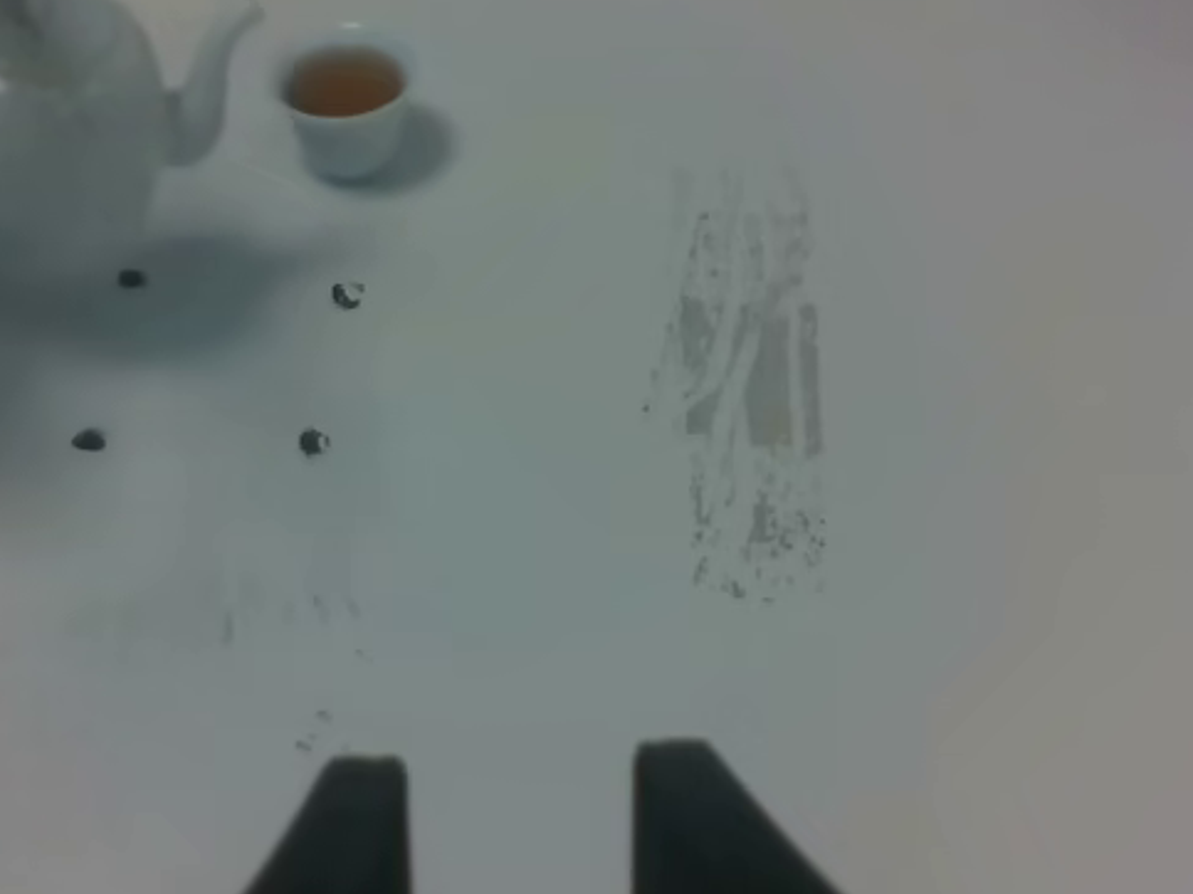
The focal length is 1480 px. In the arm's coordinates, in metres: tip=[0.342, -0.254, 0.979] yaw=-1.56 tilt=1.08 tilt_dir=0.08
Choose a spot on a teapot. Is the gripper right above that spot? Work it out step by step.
Teapot: pixel (45, 87)
Going straight down, the gripper lands: below the image
Error right in the image ~ -0.135 m
Error up in the image ~ 0.291 m
Image right, in the arm's axes = (cos(yaw), sin(yaw)) = (cos(-1.56), sin(-1.56)) = (0.011, -1.000)
Image up, in the arm's axes = (-sin(yaw), cos(yaw)) = (1.000, 0.011)
Move = error right * image right + error up * image up = -0.135 * (0.011, -1.000) + 0.291 * (1.000, 0.011) = (0.290, 0.138) m
New position = tip + move = (0.342, -0.254) + (0.290, 0.138) = (0.632, -0.116) m
Length of the move = sqrt(0.290**2 + 0.138**2) = 0.321 m
Lined up (within 0.02 m)? 0.321 >= 0.02, so no
